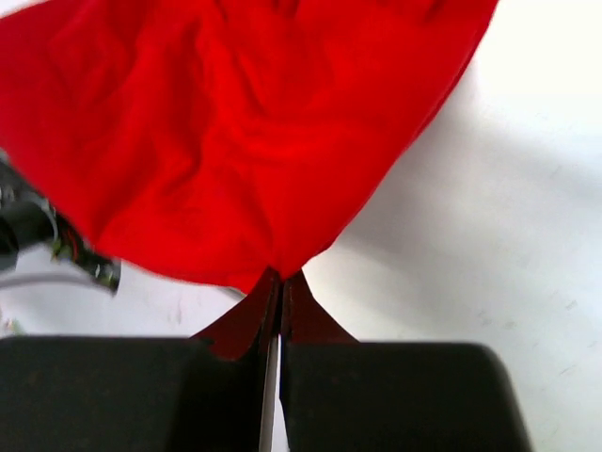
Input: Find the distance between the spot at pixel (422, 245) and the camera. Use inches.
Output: Looks like 11.0 in.
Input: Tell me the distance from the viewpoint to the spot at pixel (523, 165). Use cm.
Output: Around 22.8 cm.
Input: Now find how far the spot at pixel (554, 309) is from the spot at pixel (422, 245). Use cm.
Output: They're about 9.8 cm apart.
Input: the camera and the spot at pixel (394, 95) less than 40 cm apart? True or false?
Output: True.
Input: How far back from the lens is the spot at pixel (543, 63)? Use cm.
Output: About 20.5 cm from the camera.
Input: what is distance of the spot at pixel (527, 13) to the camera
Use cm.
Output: 19.9 cm or so.
